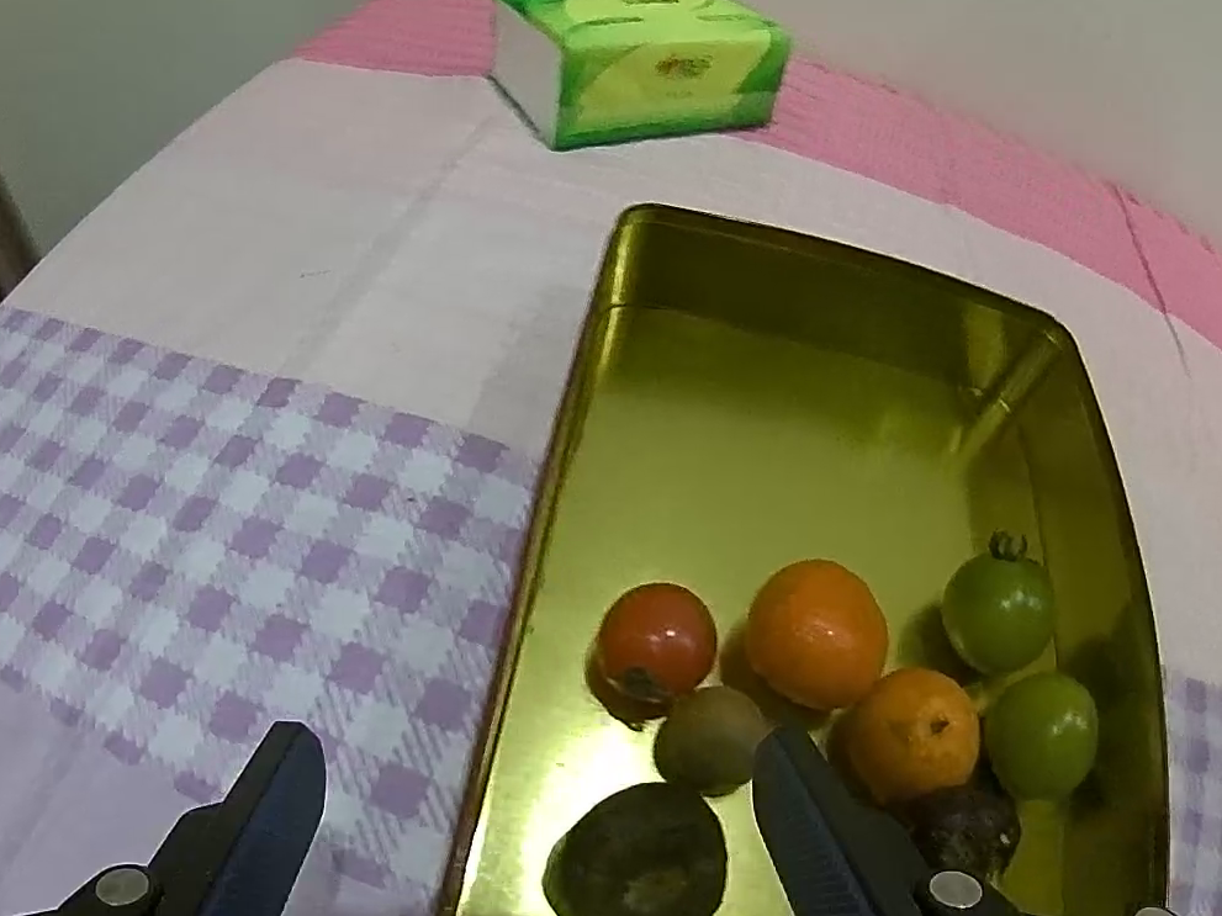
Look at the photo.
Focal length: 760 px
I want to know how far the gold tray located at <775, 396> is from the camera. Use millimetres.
That's 254 millimetres.
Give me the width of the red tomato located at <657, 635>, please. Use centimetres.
Close to 3.0 centimetres.
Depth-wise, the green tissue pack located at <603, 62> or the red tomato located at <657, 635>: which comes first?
The red tomato.
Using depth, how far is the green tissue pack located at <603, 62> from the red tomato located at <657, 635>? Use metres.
I'd say 0.268 metres.
